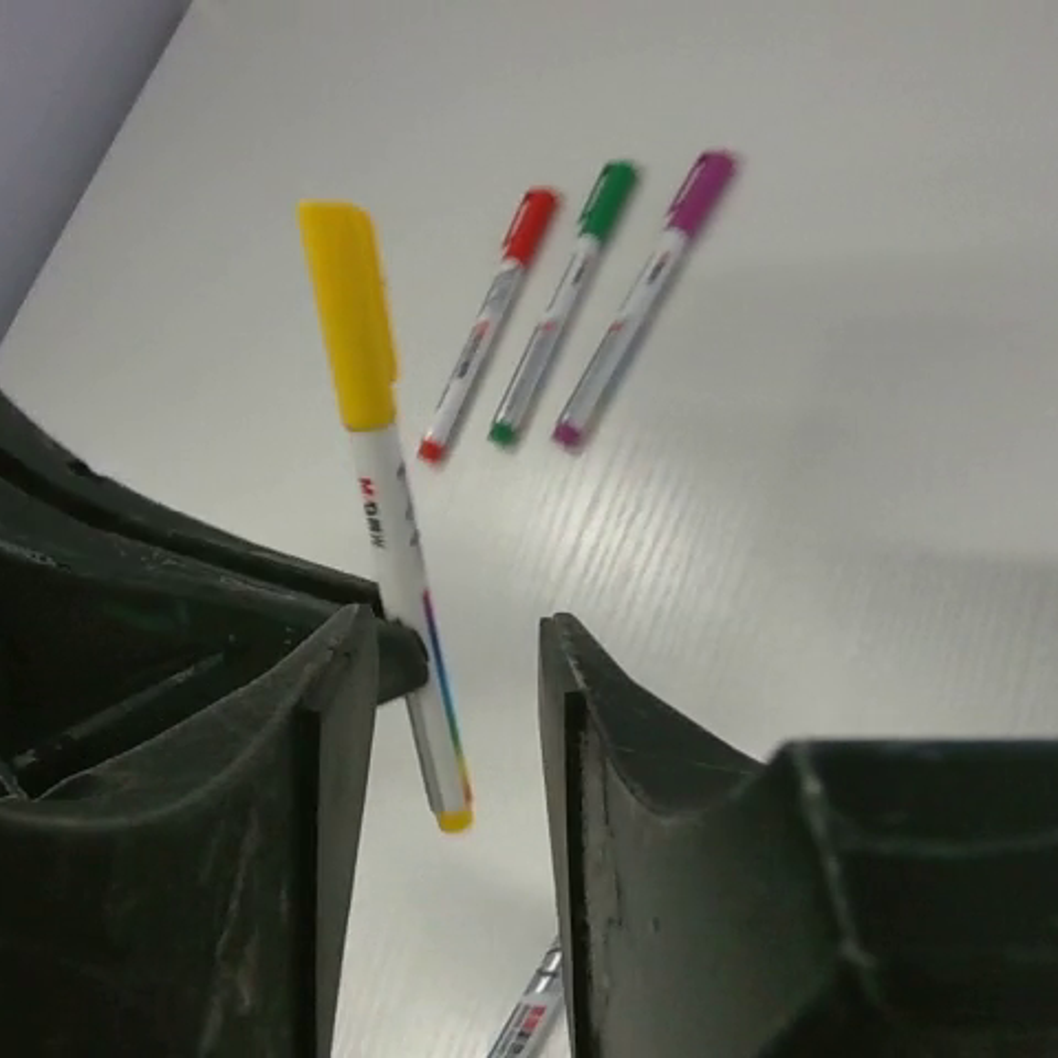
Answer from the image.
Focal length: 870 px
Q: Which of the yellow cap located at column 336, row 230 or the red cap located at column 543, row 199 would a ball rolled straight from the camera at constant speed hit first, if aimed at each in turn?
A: the yellow cap
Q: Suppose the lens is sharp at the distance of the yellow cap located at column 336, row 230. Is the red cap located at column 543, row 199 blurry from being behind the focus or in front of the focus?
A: behind the focus
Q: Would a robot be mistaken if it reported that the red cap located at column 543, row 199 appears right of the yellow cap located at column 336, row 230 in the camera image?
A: no
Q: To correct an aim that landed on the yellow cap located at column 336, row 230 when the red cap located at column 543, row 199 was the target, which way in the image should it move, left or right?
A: right
